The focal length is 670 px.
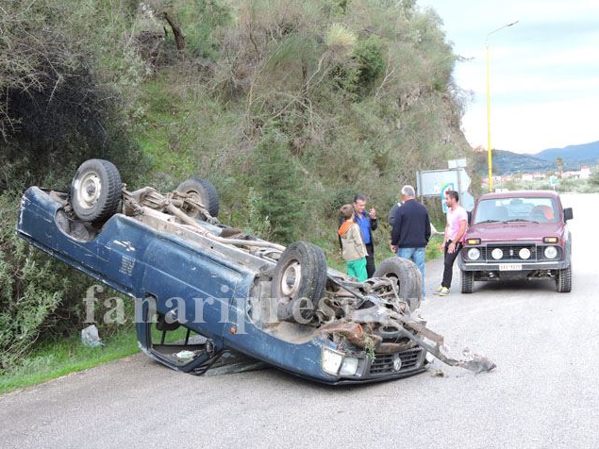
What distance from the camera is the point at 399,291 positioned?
7.22m

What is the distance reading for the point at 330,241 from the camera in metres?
17.7

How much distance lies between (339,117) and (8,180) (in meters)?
11.6

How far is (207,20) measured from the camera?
19248 millimetres

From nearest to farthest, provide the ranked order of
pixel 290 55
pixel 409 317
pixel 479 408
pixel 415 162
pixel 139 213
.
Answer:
pixel 479 408 < pixel 409 317 < pixel 139 213 < pixel 290 55 < pixel 415 162

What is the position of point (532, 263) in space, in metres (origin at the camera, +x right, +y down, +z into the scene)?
(3.97, 0.67, 11.44)

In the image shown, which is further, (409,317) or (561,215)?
(561,215)

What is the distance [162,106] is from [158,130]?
1.32 m

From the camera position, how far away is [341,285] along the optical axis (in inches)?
259

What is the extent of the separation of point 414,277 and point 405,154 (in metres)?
17.9

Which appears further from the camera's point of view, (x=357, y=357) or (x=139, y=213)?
(x=139, y=213)

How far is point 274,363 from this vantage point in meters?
6.23

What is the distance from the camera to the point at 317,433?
510 centimetres

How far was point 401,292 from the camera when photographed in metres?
7.18

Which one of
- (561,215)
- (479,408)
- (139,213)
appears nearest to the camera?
(479,408)

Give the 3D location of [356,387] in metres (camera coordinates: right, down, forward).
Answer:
(0.53, 1.54, 6.34)

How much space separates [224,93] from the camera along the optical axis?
62.2ft

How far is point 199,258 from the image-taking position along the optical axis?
6.69 meters

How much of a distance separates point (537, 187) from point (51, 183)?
67.1 m

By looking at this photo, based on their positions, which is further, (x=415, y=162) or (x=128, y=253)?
(x=415, y=162)

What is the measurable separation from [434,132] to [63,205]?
21.4 m

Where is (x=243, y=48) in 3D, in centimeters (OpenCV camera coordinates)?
(-157, -496, 1894)

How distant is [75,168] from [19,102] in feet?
4.77
